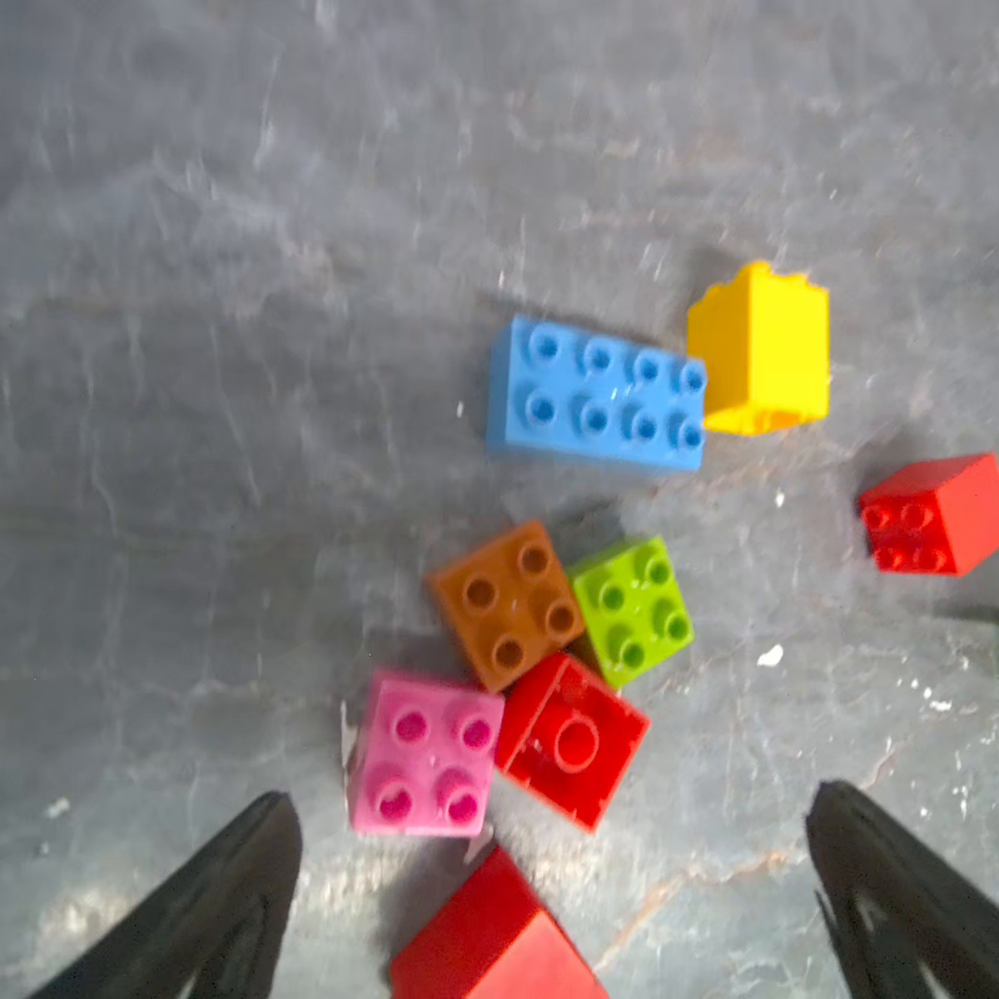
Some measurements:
Is the lime green brick at x=628, y=591 offset to the left relative to the end effector? True or false?
false
For moving the blue brick at x=593, y=397 to the lime green brick at x=628, y=591, state the direction in the image: up or down.
down
The blue brick at x=593, y=397: which way does the yellow brick at x=761, y=320 have to move to get there, right or left?
left
Which way must the pink brick at x=428, y=737 move to reach the yellow brick at x=761, y=320, left or right?
right
To reach the yellow brick at x=761, y=320, which vertical direction in the picture must the pink brick at x=428, y=737 travel?
up
